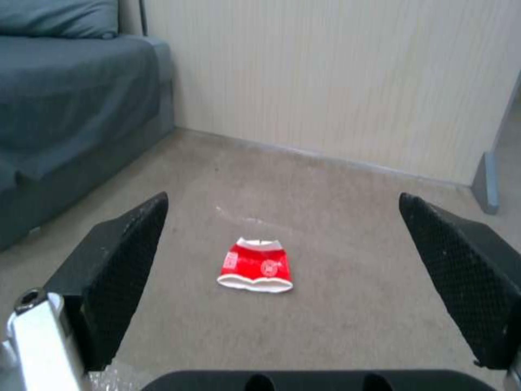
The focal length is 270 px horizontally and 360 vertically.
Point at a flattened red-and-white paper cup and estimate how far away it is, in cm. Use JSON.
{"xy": [255, 266], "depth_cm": 62.3}
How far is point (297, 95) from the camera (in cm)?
105.4
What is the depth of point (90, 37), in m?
0.96
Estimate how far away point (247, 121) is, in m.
1.16
